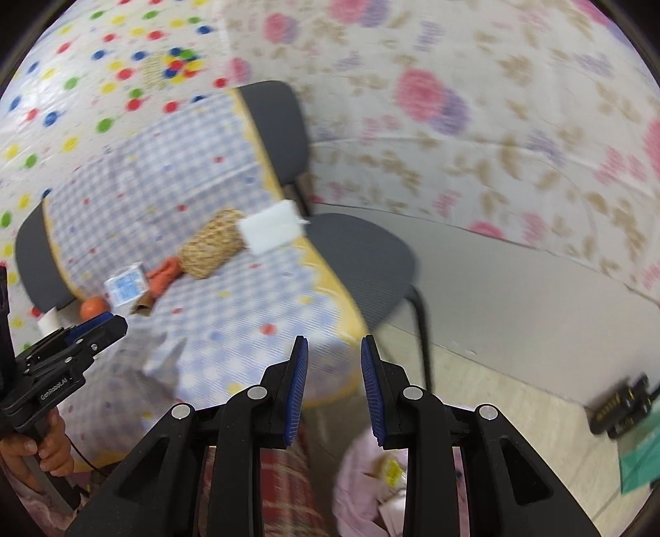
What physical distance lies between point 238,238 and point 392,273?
295 millimetres

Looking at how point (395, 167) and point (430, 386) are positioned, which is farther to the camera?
point (395, 167)

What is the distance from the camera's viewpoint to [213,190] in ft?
1.56

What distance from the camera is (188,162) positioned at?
1.433ft

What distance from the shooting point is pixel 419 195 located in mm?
507

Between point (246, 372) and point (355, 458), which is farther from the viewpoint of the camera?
point (355, 458)

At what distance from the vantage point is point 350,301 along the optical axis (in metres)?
0.28

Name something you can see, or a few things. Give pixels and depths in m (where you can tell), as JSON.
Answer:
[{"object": "pink trash bag", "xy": [362, 483], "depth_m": 0.299}, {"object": "red plaid cloth", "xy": [280, 488], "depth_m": 0.204}, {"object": "dark bottle", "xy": [618, 408]}, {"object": "green bag", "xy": [643, 462]}]

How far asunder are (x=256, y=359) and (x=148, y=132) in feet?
1.81

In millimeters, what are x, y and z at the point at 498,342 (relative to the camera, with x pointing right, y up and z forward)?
(435, -159, 554)

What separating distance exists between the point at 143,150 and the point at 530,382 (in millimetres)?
1150

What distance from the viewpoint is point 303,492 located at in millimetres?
223

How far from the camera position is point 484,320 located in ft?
1.83

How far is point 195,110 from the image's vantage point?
0.41 m

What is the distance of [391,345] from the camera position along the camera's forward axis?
78.8 cm

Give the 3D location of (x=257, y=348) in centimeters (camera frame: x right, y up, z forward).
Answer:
(-8.0, -7.1, 25.8)

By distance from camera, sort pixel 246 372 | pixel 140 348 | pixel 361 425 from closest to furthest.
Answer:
pixel 246 372
pixel 140 348
pixel 361 425

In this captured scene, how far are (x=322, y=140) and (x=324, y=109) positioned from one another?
9.1 centimetres
